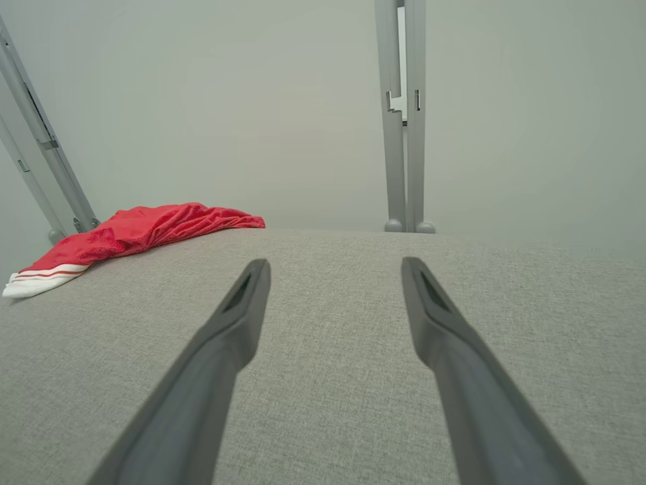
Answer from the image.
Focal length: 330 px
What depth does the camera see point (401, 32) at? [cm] 57
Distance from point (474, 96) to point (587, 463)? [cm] 56
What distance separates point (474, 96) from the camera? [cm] 57
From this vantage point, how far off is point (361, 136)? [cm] 68
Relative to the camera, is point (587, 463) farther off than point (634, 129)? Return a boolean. false
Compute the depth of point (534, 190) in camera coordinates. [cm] 61
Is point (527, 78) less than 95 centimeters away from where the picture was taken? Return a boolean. true
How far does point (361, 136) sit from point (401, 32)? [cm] 19
